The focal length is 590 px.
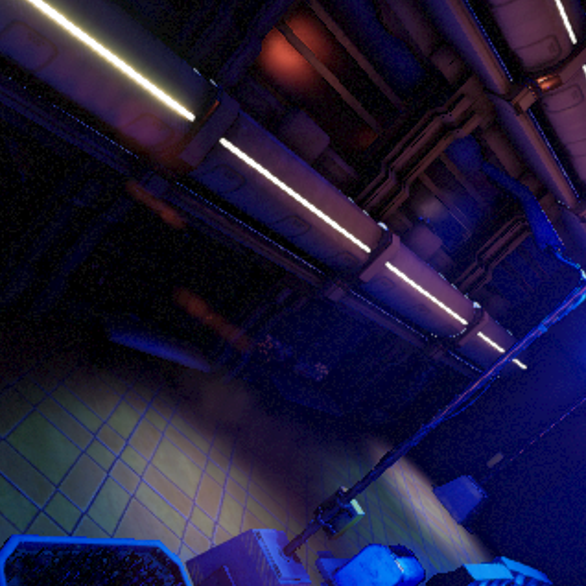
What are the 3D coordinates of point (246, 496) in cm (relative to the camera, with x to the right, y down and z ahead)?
(-87, 337, 1012)

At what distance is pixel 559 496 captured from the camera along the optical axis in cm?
1820

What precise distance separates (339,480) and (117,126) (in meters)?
9.63

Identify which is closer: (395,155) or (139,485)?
(139,485)

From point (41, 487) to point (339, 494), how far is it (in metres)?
3.58

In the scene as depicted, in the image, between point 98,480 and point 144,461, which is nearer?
point 98,480

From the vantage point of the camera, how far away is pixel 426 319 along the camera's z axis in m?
14.3

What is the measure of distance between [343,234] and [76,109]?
5.28 metres

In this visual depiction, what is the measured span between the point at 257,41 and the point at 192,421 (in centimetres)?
649

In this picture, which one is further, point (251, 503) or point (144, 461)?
point (251, 503)

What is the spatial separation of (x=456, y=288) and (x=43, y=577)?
1161cm

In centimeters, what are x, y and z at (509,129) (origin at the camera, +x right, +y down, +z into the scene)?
(417, -331, 1263)

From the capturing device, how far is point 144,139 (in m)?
7.38

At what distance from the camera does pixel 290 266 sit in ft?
35.8

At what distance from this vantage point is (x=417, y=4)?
964 centimetres

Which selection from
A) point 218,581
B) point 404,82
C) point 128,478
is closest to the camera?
point 218,581

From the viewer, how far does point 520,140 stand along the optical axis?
504 inches

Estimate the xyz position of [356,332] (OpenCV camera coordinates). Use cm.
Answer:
(146, 95, 1560)

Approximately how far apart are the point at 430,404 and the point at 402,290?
8.37 meters

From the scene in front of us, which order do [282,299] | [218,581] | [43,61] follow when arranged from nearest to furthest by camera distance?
[43,61] → [218,581] → [282,299]

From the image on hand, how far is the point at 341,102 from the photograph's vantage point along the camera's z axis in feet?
33.9

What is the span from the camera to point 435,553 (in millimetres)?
14738

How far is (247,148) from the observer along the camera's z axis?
8.23 metres
